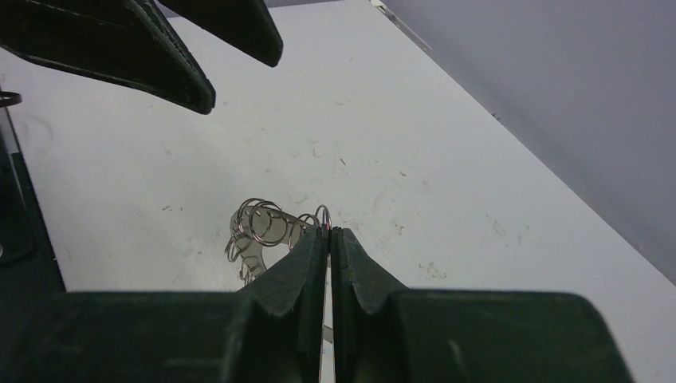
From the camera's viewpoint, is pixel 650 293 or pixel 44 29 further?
pixel 650 293

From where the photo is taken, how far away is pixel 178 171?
0.42 metres

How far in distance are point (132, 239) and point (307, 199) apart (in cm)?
20.1

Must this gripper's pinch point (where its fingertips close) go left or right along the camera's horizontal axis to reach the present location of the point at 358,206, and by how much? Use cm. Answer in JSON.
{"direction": "right", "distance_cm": 3.3}

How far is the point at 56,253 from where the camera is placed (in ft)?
1.10

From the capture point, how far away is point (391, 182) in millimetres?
500

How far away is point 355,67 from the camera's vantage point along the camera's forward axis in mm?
647

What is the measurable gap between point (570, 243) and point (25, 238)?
68.5 centimetres

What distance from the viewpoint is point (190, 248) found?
0.37 m

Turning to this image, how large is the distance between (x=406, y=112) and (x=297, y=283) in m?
0.56

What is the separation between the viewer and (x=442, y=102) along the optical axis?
0.65 metres

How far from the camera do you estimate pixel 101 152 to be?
16.17 inches

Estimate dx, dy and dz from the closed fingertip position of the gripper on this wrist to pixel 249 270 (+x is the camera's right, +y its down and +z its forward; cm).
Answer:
(-8.9, 6.6, 21.8)

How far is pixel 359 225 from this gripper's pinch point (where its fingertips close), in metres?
0.30

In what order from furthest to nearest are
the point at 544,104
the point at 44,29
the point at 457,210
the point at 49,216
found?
the point at 544,104 → the point at 457,210 → the point at 49,216 → the point at 44,29

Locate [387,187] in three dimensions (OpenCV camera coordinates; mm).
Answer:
(75, -5, 495)

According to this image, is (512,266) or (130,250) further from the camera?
(512,266)

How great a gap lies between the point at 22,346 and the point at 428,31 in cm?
86.6

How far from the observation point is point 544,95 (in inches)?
24.51

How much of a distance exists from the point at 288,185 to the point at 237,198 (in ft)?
0.22

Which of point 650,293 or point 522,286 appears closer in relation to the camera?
point 522,286

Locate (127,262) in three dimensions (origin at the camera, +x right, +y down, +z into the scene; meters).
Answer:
(-0.210, 0.072, 0.346)

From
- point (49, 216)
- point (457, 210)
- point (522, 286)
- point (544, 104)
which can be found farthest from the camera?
point (544, 104)

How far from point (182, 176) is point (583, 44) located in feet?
2.08

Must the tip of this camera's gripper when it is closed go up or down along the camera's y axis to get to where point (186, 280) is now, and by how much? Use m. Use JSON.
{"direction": "down", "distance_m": 0.073}

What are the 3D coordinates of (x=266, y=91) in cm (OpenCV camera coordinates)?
(-10.9, -15.7, 54.6)

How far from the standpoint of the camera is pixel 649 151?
528 mm
